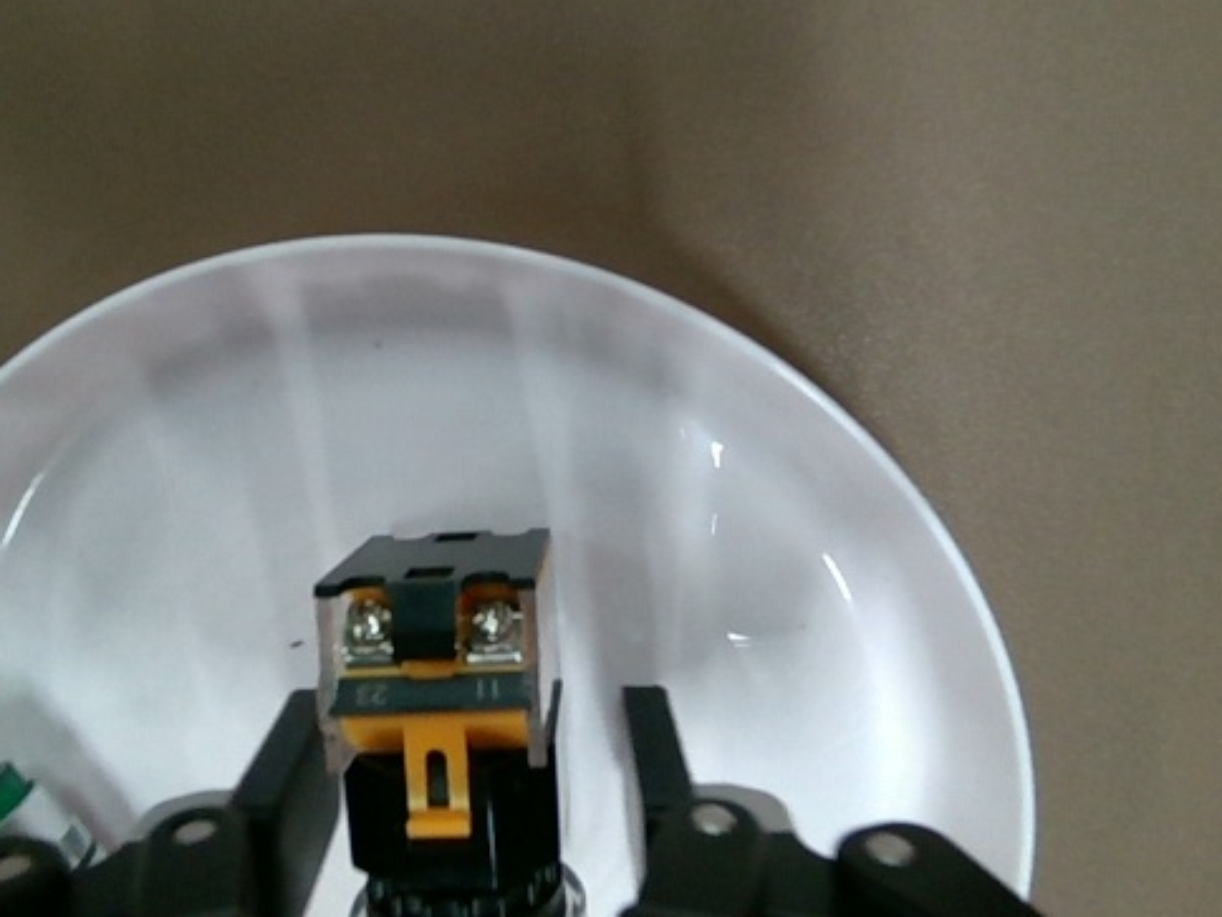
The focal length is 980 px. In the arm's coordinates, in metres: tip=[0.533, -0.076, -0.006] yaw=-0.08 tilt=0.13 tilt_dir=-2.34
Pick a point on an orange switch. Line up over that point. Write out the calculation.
Orange switch: pixel (440, 695)
Spot straight below the gripper: (476, 736)
Error right in the picture ≈ 0.001 m
Error up in the picture ≈ 0.029 m
Picture right, in the arm's axes = (cos(yaw), sin(yaw)) = (cos(-0.08), sin(-0.08)) = (0.997, -0.080)
Picture up, in the arm's axes = (-sin(yaw), cos(yaw)) = (0.080, 0.997)
Move = error right × picture right + error up × picture up = 0.001 × (0.997, -0.080) + 0.029 × (0.080, 0.997) = (0.003, 0.029) m
New position = tip + move = (0.533, -0.076) + (0.003, 0.029) = (0.536, -0.047) m
Length of the move = √(0.003² + 0.029²) = 0.029 m
Lined up before moving (within 0.02 m)? 0.029 ≥ 0.02, so no
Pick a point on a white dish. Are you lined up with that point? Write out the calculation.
White dish: pixel (788, 526)
Spot straight below the gripper: (476, 736)
Error right in the picture ≈ 0.049 m
Error up in the picture ≈ 0.040 m
Picture right, in the arm's axes = (cos(yaw), sin(yaw)) = (cos(-0.08), sin(-0.08)) = (0.997, -0.080)
Picture up, in the arm's axes = (-sin(yaw), cos(yaw)) = (0.080, 0.997)
Move = error right × picture right + error up × picture up = 0.049 × (0.997, -0.080) + 0.040 × (0.080, 0.997) = (0.052, 0.036) m
New position = tip + move = (0.533, -0.076) + (0.052, 0.036) = (0.585, -0.040) m
Length of the move = √(0.052² + 0.036²) = 0.063 m
Lined up (within 0.02 m)? 0.063 ≥ 0.02, so no
